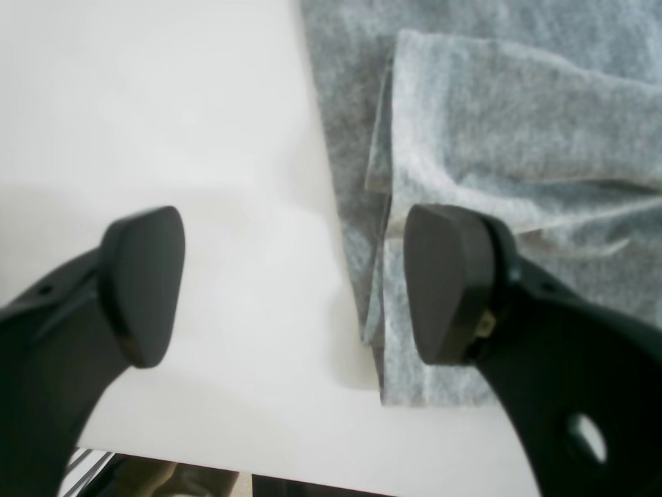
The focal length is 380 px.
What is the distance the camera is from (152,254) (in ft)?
0.29

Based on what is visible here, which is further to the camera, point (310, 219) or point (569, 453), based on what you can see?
point (310, 219)

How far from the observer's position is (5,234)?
0.23 m

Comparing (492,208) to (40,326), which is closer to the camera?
(40,326)

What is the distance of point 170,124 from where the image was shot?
196 mm

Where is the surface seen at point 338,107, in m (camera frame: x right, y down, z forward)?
(0.003, -0.065, 0.176)

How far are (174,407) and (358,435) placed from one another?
0.12m

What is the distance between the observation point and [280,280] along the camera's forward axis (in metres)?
0.20

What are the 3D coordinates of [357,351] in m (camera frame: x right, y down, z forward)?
(0.013, 0.053, 0.194)

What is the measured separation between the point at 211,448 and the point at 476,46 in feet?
0.83

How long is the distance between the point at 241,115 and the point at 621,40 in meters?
0.16

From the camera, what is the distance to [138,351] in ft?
0.27

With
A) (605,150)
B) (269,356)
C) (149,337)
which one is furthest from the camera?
(269,356)

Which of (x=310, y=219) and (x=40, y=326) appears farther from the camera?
(x=310, y=219)

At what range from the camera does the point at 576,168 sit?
0.15 metres

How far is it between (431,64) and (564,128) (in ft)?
0.19

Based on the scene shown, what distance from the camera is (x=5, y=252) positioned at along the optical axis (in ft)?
0.77

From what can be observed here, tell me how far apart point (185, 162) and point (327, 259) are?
9.3 cm

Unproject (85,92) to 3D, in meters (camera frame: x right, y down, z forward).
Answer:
(-0.140, -0.089, 0.204)

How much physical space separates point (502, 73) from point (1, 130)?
282 millimetres

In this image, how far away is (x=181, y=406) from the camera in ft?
0.74

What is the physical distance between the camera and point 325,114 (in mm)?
177

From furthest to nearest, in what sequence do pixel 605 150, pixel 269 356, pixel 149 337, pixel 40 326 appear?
pixel 269 356 → pixel 605 150 → pixel 149 337 → pixel 40 326
